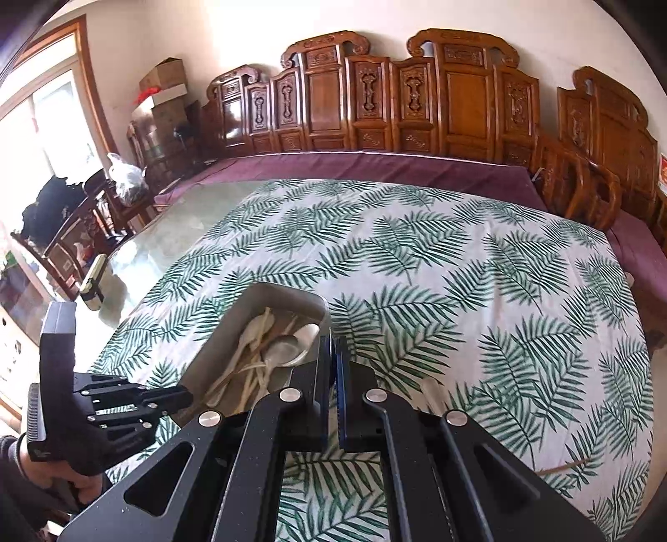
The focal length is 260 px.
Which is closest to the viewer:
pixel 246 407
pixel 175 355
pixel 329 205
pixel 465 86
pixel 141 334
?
pixel 246 407

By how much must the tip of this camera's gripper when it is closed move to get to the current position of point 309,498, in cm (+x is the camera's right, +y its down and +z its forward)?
(-2.3, 17.3, 5.2)

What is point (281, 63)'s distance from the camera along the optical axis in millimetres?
1041

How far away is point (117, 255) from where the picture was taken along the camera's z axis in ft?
2.067

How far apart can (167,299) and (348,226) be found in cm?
37.7

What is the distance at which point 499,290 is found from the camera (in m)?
0.313

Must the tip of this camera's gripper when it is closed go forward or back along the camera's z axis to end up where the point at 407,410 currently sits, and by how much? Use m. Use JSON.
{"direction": "back", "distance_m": 0.059}

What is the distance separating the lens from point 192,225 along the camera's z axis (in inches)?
24.52

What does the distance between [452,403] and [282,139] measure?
1508mm

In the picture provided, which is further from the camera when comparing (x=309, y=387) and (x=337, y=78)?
(x=337, y=78)

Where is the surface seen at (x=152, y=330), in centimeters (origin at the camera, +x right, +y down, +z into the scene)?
(-31.7, 8.6, 36.8)

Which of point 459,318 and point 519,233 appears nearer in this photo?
point 459,318

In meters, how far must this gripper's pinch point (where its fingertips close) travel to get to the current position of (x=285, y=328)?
0.208

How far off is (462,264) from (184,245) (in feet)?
1.955

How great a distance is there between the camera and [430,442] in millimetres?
62

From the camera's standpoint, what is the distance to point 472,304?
30.9 cm

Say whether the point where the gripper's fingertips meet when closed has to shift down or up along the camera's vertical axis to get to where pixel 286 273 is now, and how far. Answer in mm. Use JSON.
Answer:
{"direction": "up", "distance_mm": 50}

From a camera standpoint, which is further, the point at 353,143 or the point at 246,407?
the point at 353,143

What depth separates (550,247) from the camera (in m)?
0.352

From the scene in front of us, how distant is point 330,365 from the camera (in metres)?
0.098

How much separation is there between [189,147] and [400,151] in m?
1.418

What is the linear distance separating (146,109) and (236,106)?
729 millimetres

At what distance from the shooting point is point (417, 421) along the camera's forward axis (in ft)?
0.210

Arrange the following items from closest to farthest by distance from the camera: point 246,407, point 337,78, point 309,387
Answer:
1. point 309,387
2. point 246,407
3. point 337,78

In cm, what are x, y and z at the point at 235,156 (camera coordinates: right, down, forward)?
(-67.0, -86.4, 153.9)

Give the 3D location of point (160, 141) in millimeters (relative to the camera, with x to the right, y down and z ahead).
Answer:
(-1232, -1003, 1332)

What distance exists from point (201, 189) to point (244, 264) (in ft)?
1.970
